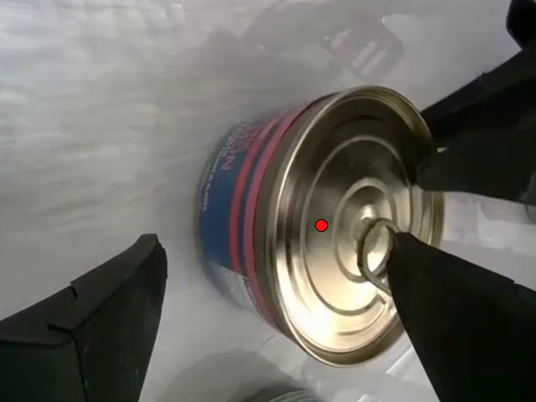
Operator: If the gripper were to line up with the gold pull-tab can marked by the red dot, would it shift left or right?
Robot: right
